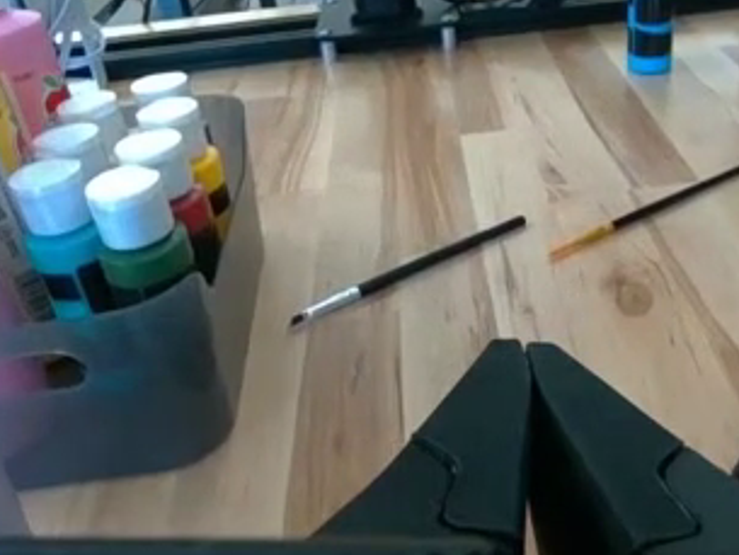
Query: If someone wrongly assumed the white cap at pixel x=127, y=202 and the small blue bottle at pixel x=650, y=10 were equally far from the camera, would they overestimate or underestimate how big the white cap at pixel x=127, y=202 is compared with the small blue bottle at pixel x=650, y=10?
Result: overestimate
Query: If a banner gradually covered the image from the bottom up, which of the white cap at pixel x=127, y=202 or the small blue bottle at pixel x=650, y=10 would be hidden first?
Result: the white cap
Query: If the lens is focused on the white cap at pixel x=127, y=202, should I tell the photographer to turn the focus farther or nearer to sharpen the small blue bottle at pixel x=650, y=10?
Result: farther
